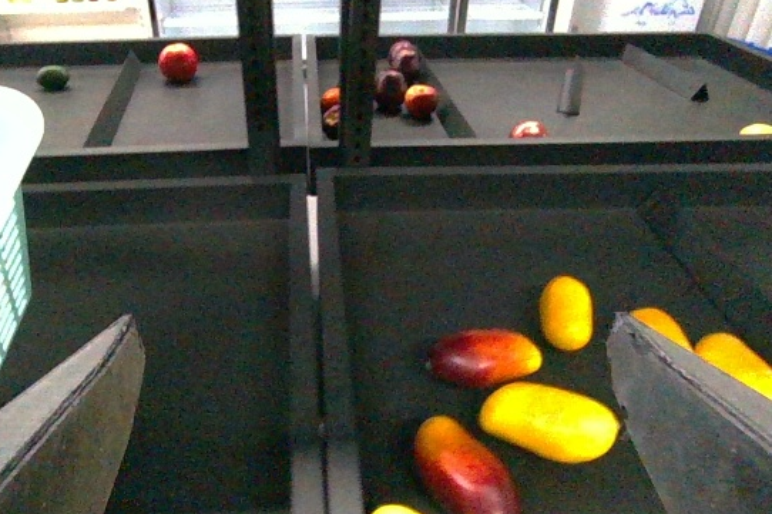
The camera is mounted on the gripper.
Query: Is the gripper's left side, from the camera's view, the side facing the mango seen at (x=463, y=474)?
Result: No
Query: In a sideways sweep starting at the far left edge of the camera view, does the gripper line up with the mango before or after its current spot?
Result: After
